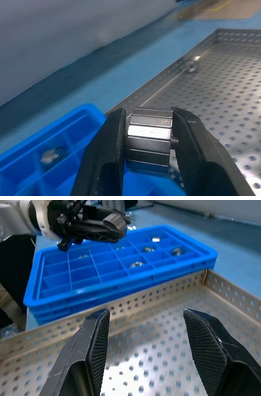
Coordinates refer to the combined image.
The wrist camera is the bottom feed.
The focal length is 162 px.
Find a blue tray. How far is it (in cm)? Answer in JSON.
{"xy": [122, 293], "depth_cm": 27.6}
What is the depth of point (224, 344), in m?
0.065
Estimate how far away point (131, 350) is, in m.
0.234
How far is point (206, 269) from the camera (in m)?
0.310
